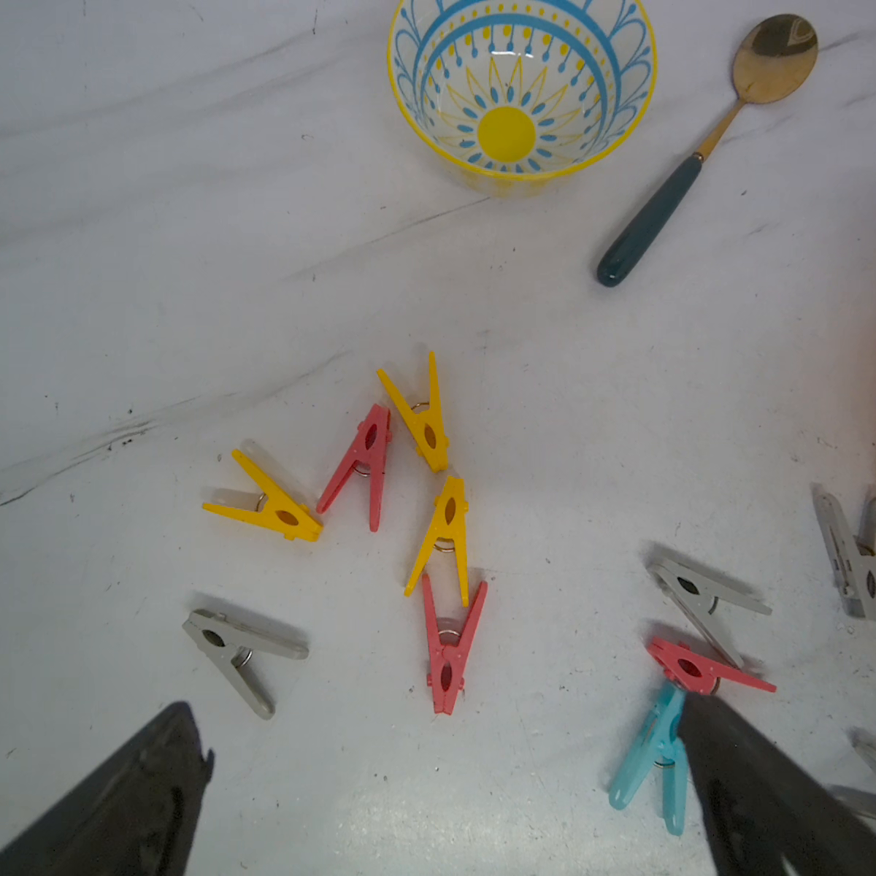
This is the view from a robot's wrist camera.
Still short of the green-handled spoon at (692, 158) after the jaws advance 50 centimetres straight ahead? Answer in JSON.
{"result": false}

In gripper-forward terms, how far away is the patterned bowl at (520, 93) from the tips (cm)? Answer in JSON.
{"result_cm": 25.2}

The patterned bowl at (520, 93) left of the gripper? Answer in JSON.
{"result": false}

